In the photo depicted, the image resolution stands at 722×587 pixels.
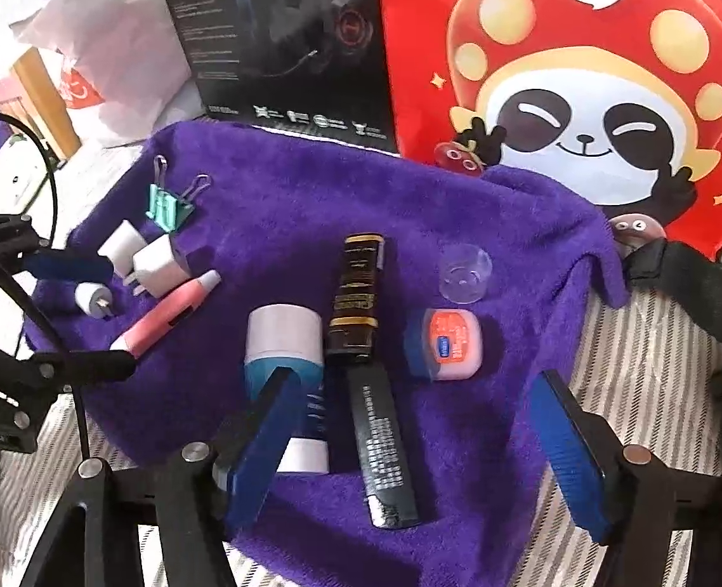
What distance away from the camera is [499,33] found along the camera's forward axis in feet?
0.466

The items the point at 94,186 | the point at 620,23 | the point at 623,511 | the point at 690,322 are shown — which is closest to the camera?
the point at 623,511

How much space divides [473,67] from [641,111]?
86 millimetres

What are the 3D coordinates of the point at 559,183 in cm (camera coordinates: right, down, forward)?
(10.2, -5.7, 17.6)

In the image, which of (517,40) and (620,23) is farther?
(517,40)

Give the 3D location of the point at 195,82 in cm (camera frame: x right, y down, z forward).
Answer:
(-16.3, -19.2, 30.5)

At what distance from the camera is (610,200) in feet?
0.588

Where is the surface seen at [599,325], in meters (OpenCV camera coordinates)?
(0.128, 0.019, 0.183)

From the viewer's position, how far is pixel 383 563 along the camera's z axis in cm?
14.1

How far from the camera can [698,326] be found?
167mm

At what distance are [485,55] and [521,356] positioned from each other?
15.0 centimetres

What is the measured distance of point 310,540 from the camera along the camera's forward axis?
0.499 ft

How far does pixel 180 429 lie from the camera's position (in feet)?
0.620

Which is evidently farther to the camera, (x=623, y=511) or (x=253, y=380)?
(x=253, y=380)

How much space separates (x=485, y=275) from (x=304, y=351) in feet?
0.334

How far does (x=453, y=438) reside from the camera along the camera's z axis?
0.165 metres

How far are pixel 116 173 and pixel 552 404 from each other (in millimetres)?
425

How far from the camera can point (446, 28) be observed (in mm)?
155

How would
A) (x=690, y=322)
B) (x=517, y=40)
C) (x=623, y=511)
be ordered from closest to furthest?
(x=623, y=511) < (x=517, y=40) < (x=690, y=322)

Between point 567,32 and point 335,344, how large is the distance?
17.8 centimetres

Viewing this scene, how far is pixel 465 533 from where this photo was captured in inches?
5.42

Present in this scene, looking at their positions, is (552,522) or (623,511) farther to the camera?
(552,522)

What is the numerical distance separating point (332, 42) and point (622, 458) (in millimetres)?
256
